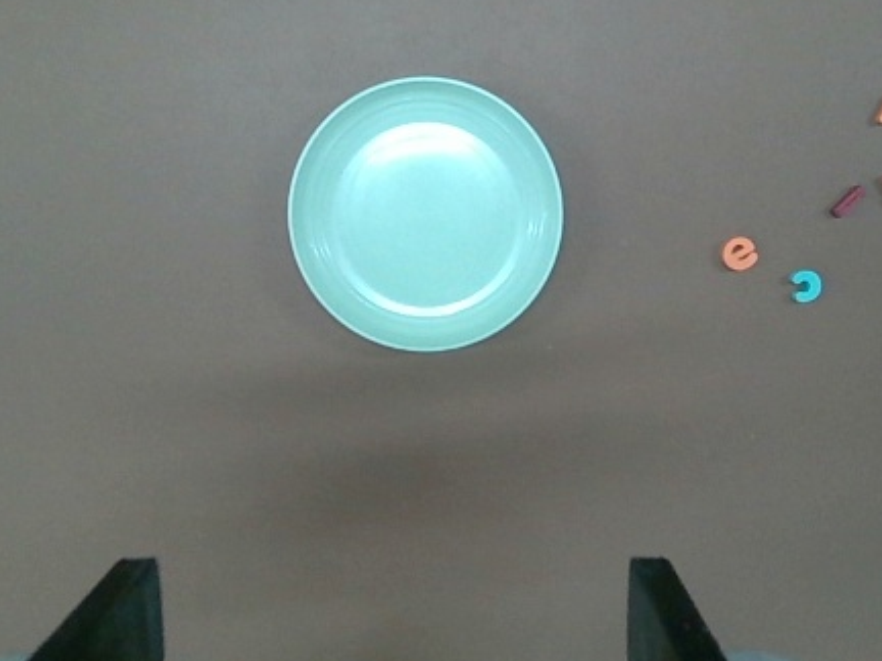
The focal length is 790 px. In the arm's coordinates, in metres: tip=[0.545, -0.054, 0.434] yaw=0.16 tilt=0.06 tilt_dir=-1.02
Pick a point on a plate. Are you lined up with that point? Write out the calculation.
Plate: at (425, 205)
Going straight down, the gripper lands at: (419, 274)
Gap right in the picture ≈ 0.006 m
Gap up in the picture ≈ 0.052 m
Picture right, in the arm's axes = (cos(yaw), sin(yaw)) = (cos(0.16), sin(0.16)) = (0.987, 0.159)
Picture up, in the arm's axes = (-sin(yaw), cos(yaw)) = (-0.159, 0.987)
Move = gap right × picture right + gap up × picture up = 0.006 × (0.987, 0.159) + 0.052 × (-0.159, 0.987) = (-0.002, 0.052) m
New position = tip + move = (0.545, -0.054) + (-0.002, 0.052) = (0.543, -0.002) m
Distance to move = √((-0.002)² + 0.052²) = 0.052 m
Lined up (within 0.02 m)? 0.052 ≥ 0.02, so no
